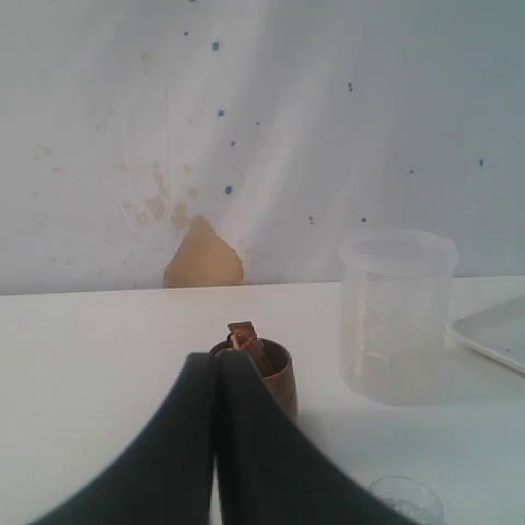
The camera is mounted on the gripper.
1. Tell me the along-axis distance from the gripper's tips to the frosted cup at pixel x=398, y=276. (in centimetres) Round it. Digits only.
31
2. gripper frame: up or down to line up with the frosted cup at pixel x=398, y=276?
down
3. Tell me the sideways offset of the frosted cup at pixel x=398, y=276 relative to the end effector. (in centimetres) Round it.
right 16
